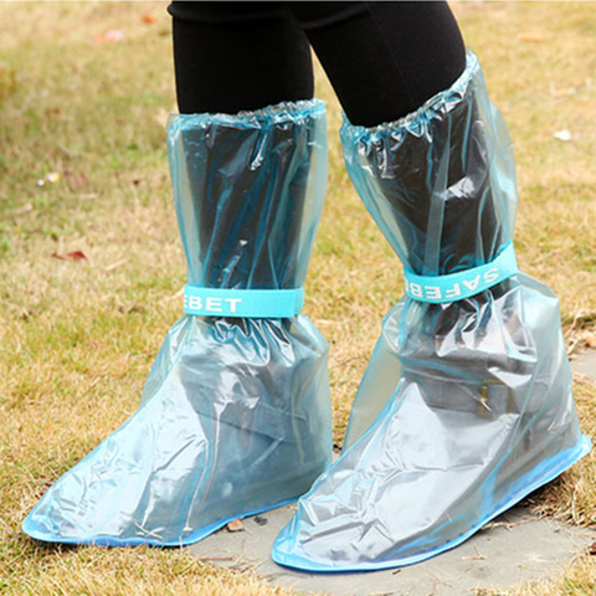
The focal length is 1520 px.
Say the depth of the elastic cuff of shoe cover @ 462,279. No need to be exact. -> It's 122 cm away.
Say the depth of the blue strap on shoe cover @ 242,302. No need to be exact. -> It's 132 cm away.
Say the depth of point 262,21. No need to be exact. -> It's 126 cm away.
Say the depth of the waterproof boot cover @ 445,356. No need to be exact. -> It's 123 cm away.
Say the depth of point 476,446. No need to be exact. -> It's 123 cm away.
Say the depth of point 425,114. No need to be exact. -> It's 116 cm away.
